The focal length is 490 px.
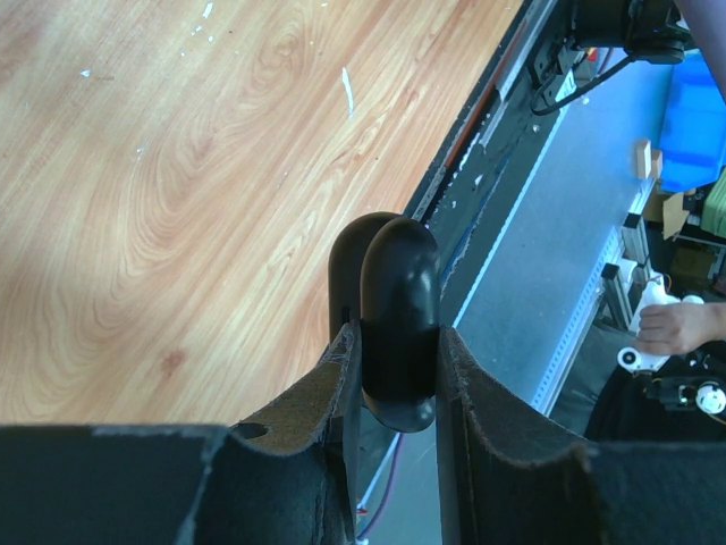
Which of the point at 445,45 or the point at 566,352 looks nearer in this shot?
the point at 445,45

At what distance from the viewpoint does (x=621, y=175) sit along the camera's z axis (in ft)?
2.571

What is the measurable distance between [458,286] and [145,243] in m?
0.323

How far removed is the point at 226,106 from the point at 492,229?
33.2cm

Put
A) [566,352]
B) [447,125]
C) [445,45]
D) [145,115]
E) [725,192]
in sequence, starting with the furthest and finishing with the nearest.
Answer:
1. [725,192]
2. [566,352]
3. [447,125]
4. [445,45]
5. [145,115]

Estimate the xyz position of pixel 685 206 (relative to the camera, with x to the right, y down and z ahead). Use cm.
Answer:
(245.1, -50.5, 350.7)

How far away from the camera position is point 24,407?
10.13 inches

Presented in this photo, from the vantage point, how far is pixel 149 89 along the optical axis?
0.837ft

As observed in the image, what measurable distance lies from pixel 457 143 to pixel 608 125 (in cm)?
37.0

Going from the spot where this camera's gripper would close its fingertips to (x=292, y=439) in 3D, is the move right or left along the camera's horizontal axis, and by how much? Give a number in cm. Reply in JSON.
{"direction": "left", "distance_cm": 2.2}

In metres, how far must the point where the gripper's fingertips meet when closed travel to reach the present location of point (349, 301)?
0.020

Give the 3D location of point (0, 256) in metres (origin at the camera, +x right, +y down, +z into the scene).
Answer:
(-0.161, -0.007, 0.232)

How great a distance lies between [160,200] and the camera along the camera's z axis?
0.274m

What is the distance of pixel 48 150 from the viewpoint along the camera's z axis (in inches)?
9.18

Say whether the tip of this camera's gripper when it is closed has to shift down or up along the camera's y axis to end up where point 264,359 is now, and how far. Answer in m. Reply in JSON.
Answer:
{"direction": "down", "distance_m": 0.043}

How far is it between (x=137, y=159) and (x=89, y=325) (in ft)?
0.295

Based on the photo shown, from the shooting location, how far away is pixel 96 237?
25.8 centimetres

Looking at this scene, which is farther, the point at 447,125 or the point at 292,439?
the point at 447,125

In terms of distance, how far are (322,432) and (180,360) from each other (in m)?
0.260

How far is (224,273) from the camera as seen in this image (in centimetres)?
31.5

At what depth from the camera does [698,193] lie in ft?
11.770

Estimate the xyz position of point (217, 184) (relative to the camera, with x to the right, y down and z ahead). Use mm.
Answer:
(-84, -51, 295)

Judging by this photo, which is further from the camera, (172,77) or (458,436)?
(172,77)

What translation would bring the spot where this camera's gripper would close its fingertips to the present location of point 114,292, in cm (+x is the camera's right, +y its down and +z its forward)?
(-14.4, -0.8, 12.3)

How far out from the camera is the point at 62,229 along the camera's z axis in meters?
0.246

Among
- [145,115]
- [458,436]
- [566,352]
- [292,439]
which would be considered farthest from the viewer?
[566,352]

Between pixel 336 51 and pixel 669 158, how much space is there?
2.643 feet
